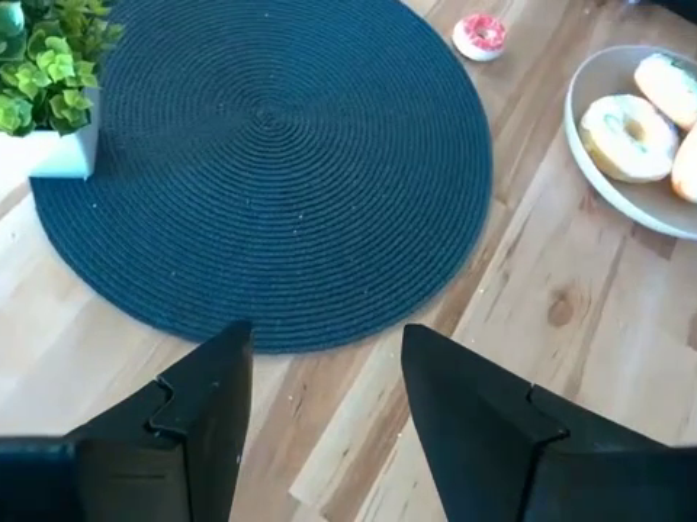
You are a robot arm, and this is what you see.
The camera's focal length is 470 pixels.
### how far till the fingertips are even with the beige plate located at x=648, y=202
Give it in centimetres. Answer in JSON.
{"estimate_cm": 30.2}

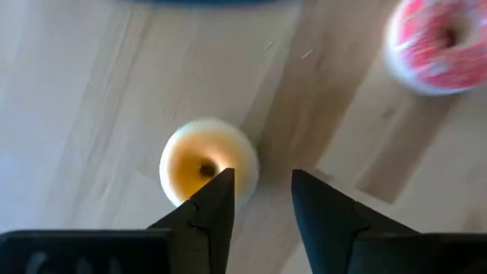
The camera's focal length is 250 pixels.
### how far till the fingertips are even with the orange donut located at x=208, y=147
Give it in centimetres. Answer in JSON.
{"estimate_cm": 1.2}

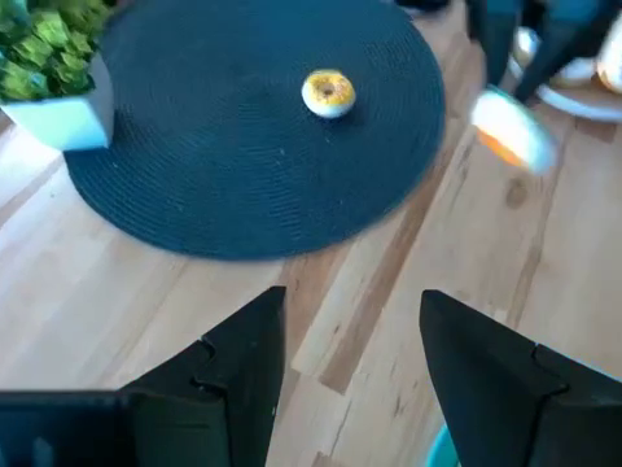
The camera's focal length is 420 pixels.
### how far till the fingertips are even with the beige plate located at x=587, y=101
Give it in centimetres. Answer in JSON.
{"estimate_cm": 33.9}

